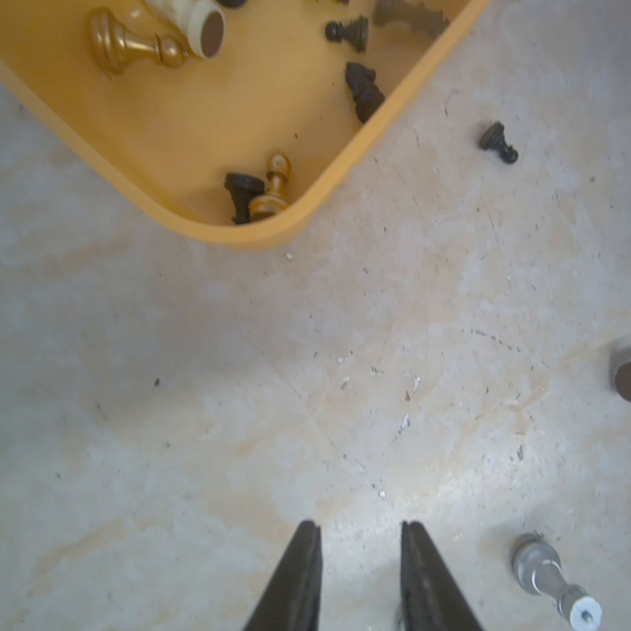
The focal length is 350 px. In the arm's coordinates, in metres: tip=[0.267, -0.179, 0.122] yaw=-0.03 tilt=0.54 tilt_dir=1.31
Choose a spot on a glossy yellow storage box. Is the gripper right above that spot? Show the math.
Glossy yellow storage box: pixel (165, 128)
Where the gripper would land: (321, 431)
Error right in the picture ≈ -0.086 m
Error up in the picture ≈ 0.158 m
Picture right, in the arm's axes = (cos(yaw), sin(yaw)) = (cos(-0.03), sin(-0.03)) = (1.000, -0.030)
Picture up, in the arm's axes = (-sin(yaw), cos(yaw)) = (0.030, 1.000)
Move = error right × picture right + error up × picture up = -0.086 × (1.000, -0.030) + 0.158 × (0.030, 1.000) = (-0.081, 0.161) m
Goal = tip + move = (0.267, -0.179) + (-0.081, 0.161) = (0.186, -0.018) m
Length of the move = √((-0.081)² + 0.161²) = 0.180 m
Lined up (within 0.02 m)? 0.180 ≥ 0.02, so no
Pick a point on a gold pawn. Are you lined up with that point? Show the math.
Gold pawn: pixel (119, 47)
Where the gripper would land: (321, 431)
Error right in the picture ≈ -0.104 m
Error up in the picture ≈ 0.188 m
Picture right, in the arm's axes = (cos(yaw), sin(yaw)) = (cos(-0.03), sin(-0.03)) = (1.000, -0.030)
Picture up, in the arm's axes = (-sin(yaw), cos(yaw)) = (0.030, 1.000)
Move = error right × picture right + error up × picture up = -0.104 × (1.000, -0.030) + 0.188 × (0.030, 1.000) = (-0.098, 0.191) m
Goal = tip + move = (0.267, -0.179) + (-0.098, 0.191) = (0.169, 0.012) m
Length of the move = √((-0.098)² + 0.191²) = 0.215 m
Lined up (within 0.02 m)? 0.215 ≥ 0.02, so no
